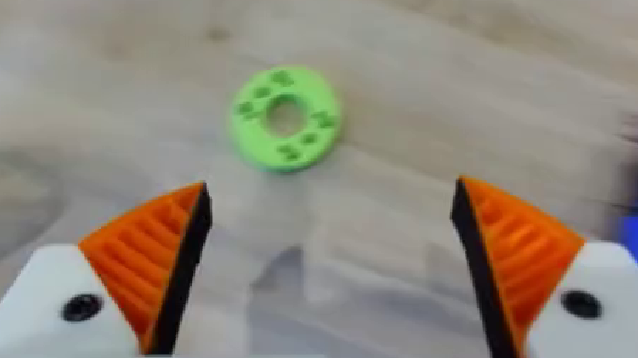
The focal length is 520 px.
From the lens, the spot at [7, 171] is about 429mm away.
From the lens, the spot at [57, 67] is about 446mm away.
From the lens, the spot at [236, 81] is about 448mm away.
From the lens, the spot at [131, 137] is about 437mm away.
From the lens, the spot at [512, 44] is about 460mm away.
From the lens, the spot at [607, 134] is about 448mm away.
